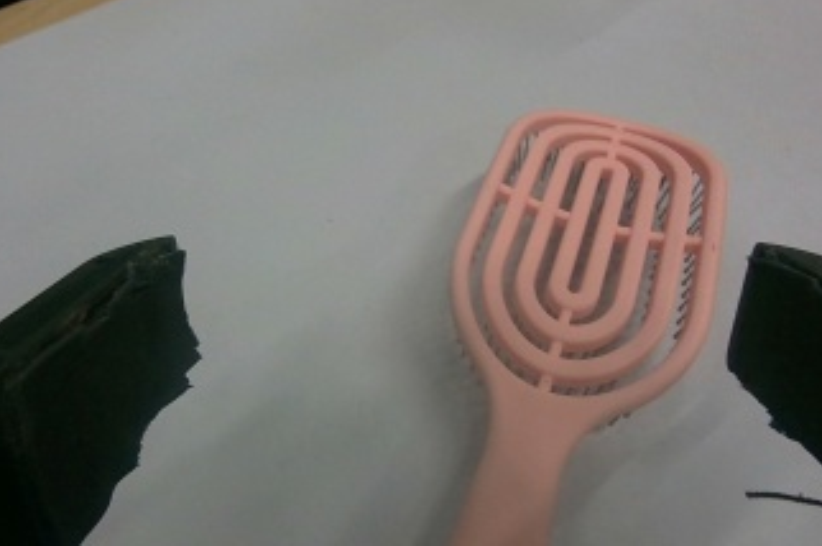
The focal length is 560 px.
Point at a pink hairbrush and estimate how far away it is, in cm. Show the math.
Location: (583, 276)
Endpoints: (459, 321), (696, 352)
Apparent size = sqrt((696 - 459)^2 + (352 - 321)^2) = 239 px
Real size: about 6.3 cm
Distance from the camera = focal length * real size / apparent size = 560 * 6.3 / 239 = 14.8 cm
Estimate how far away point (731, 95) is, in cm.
24.8
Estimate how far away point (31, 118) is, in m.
0.289
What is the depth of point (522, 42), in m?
0.286
